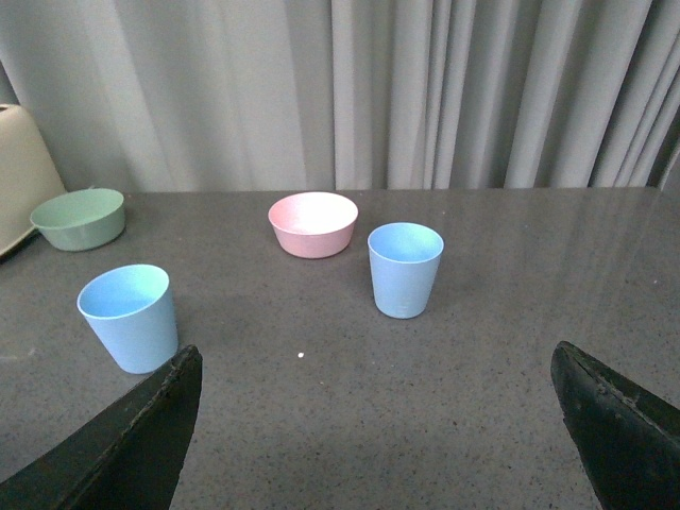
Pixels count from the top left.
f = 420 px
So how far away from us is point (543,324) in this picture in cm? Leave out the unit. 44.8
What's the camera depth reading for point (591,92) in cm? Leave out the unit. 64.5
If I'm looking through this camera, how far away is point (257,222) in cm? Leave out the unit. 64.8
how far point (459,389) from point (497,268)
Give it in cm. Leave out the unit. 21.4
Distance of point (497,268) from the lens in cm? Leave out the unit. 53.8
